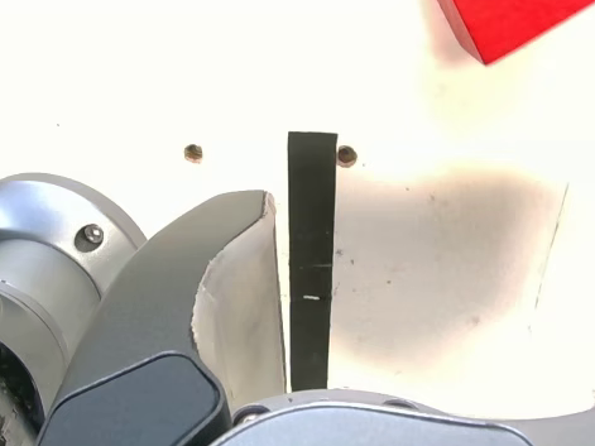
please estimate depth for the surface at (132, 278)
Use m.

The surface at (132, 278) is at a depth of 0.089 m.

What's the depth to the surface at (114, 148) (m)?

The z-distance from the camera to the surface at (114, 148) is 0.214 m.

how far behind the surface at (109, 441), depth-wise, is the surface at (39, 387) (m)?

The range offset of the surface at (39, 387) beyond the surface at (109, 441) is 0.112 m.

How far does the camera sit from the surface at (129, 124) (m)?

Along the camera's viewing axis, the surface at (129, 124) is 0.208 m out.

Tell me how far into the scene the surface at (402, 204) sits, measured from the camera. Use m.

The surface at (402, 204) lies at roughly 0.213 m from the camera.

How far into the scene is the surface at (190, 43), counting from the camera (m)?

The estimated depth of the surface at (190, 43) from the camera is 0.191 m.

